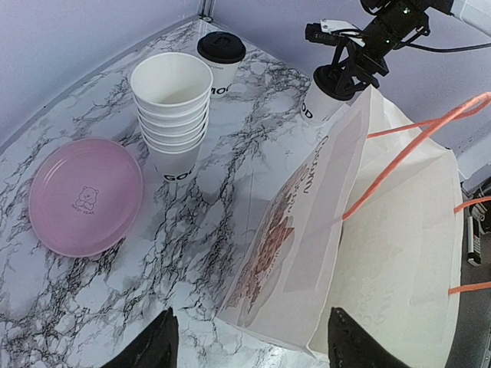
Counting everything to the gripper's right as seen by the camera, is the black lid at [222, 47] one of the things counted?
no
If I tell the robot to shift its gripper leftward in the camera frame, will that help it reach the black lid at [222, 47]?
yes
